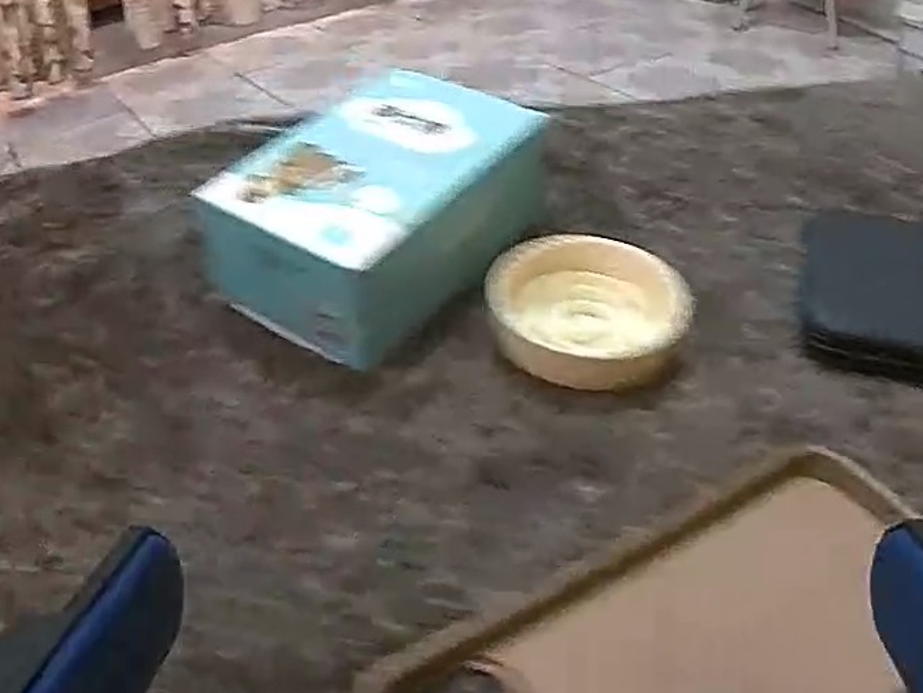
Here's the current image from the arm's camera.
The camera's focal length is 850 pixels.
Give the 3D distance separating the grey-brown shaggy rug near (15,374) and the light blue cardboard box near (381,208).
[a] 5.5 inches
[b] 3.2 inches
a
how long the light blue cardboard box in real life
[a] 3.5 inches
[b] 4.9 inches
b
